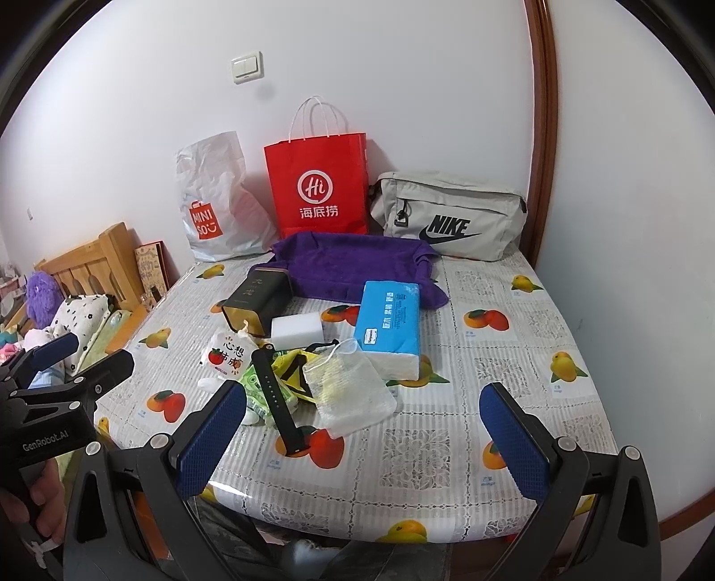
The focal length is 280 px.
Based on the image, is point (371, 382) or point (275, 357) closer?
point (371, 382)

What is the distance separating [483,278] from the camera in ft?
1.79

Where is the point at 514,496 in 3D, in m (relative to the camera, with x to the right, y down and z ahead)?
(0.167, 0.214, 0.215)

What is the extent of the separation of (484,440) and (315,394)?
21.4cm

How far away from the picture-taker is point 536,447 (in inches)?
2.52

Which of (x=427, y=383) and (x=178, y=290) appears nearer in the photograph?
(x=427, y=383)

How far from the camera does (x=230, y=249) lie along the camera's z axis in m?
0.63

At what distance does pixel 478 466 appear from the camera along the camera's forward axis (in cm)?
25.3

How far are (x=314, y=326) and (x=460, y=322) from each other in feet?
0.79

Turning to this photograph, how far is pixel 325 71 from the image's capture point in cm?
51.3

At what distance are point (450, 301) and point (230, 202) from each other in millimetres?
525

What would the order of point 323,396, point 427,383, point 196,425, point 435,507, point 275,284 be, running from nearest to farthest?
point 196,425 → point 435,507 → point 323,396 → point 427,383 → point 275,284

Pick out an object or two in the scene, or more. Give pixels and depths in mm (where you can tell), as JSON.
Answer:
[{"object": "grey pouch", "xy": [447, 219], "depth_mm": 572}, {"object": "tissue pack", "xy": [389, 326], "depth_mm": 363}, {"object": "mesh bag", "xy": [351, 387]}, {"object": "red bag", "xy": [322, 188], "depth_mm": 605}, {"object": "white bag", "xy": [215, 210], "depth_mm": 553}]

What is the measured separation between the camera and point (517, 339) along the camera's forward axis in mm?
402

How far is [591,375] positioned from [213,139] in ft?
3.35

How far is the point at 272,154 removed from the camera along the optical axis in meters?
0.56

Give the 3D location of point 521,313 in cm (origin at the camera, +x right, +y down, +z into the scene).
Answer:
(29.4, 1.9, 45.3)

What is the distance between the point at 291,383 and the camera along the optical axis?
34.0 cm
